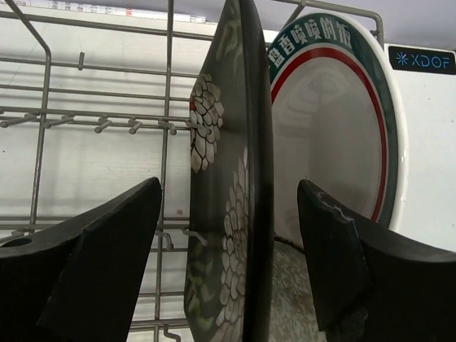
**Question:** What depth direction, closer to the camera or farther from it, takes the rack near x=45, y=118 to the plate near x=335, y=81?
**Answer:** closer

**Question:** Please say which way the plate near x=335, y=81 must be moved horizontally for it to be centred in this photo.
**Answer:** left

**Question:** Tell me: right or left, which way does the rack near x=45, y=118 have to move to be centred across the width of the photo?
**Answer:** right

